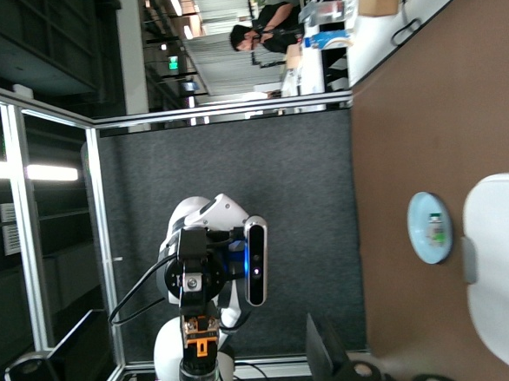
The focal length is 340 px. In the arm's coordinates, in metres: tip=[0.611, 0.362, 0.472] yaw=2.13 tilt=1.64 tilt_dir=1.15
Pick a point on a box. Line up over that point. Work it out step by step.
Box: at (490, 274)
Going straight down, the gripper lands: right of the picture
Gap right in the picture ≈ 0.242 m (as if seen from straight overhead; perspective puts the point's pixel left of the landing spot)
Gap up in the picture ≈ -0.169 m
Picture right, in the arm's axes = (cos(yaw), sin(yaw)) = (cos(2.13), sin(2.13)) = (-0.531, 0.848)
Picture up, in the arm's axes = (-sin(yaw), cos(yaw)) = (-0.848, -0.531)
Move = gap right · picture right + gap up · picture up = 0.242 · (-0.531, 0.848) + (-0.169) · (-0.848, -0.531) = (0.015, 0.295) m
Goal = tip + move = (0.611, 0.362) + (0.015, 0.295) = (0.626, 0.657) m
Length of the move = √(0.015² + 0.295²) = 0.295 m
Lined up already (within 0.02 m)? 0.295 ≥ 0.02, so no
